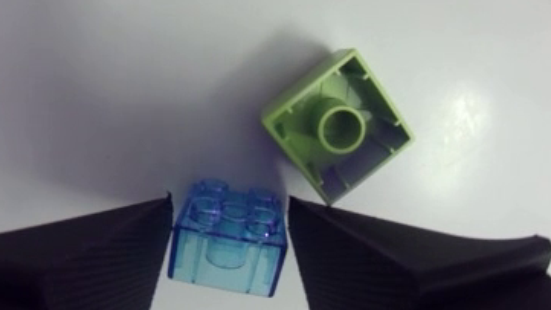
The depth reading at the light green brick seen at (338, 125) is 10 centimeters.
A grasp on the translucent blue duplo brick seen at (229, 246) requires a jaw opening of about 4 centimeters.
